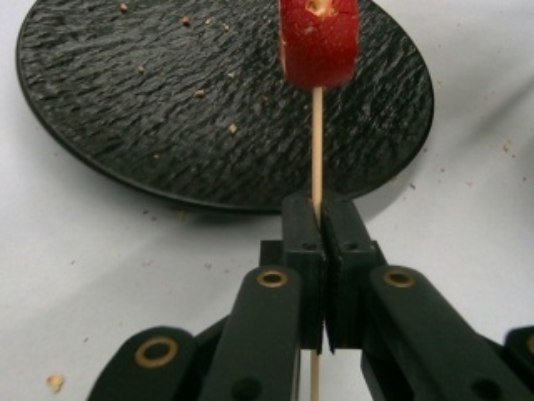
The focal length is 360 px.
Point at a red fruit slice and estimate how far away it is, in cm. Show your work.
Position in the image: (319, 22)
Edges: (281, 45), (357, 45)
Apparent size = 357 - 281 = 76 px
Actual size ≈ 1.8 cm
Depth = focal length × actual size / apparent size = 360 × 1.8 / 76 = 8.5 cm
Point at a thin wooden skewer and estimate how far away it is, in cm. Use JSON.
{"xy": [317, 206], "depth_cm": 9.8}
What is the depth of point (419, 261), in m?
0.162
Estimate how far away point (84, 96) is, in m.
0.157
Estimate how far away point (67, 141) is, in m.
0.136
